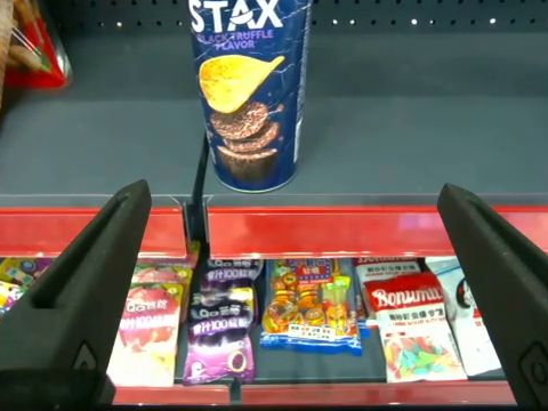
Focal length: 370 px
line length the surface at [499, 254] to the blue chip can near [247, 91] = 17 centimetres
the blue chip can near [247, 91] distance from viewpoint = 22 centimetres
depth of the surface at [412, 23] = 47 centimetres
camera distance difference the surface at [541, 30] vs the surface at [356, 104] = 11 centimetres
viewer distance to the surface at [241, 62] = 21 centimetres
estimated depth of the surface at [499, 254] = 9 centimetres
